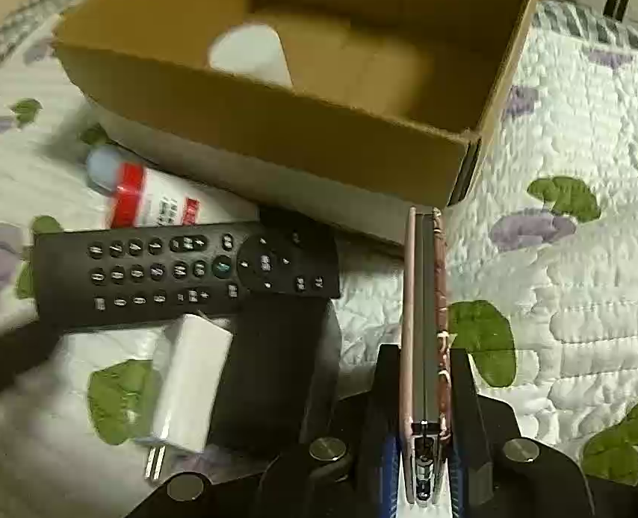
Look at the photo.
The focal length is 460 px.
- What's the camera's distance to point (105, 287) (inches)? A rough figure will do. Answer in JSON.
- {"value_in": 7}
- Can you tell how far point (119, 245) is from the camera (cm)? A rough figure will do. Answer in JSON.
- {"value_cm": 19}
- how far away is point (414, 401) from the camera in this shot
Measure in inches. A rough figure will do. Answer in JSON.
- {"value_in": 3}
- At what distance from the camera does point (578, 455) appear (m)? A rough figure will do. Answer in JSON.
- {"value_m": 0.14}
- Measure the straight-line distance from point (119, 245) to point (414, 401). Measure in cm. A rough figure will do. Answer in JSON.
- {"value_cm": 15}
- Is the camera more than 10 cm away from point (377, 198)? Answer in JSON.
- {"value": true}
